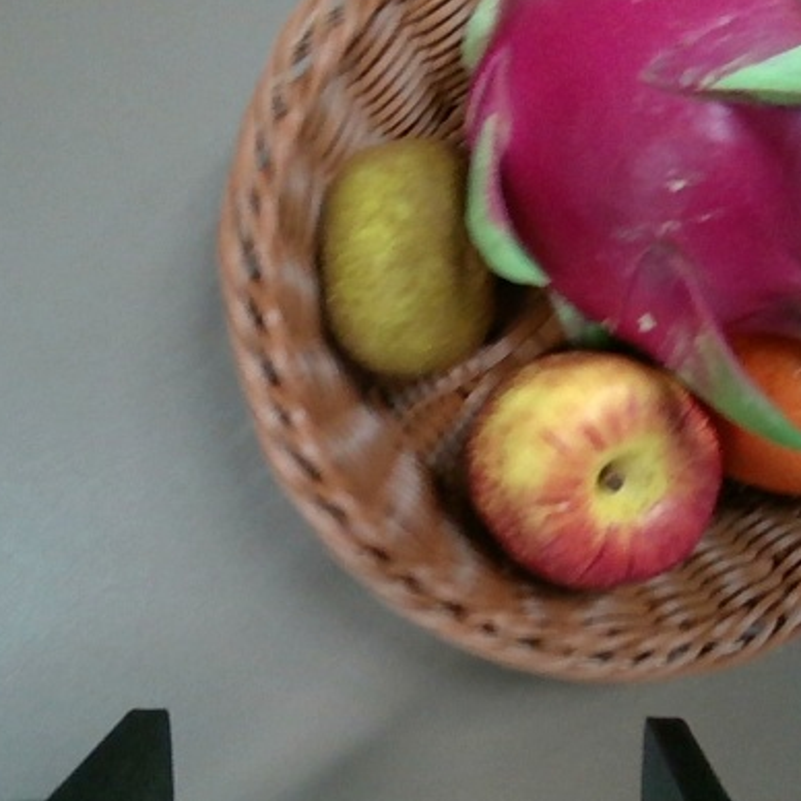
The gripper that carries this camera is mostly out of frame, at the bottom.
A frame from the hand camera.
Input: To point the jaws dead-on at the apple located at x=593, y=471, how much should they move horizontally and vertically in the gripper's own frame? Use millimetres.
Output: Right 48 millimetres, then up 54 millimetres.
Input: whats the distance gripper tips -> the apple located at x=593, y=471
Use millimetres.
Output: 96 millimetres.
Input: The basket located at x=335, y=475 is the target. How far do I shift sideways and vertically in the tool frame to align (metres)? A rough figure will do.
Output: Left 0.02 metres, then up 0.05 metres.
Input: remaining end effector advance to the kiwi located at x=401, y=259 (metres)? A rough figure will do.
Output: 0.06 metres.
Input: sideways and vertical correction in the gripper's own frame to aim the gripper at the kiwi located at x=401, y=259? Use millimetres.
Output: Left 5 millimetres, then up 112 millimetres.
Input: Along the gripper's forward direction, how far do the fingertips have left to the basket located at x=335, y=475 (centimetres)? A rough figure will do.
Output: 6 centimetres.
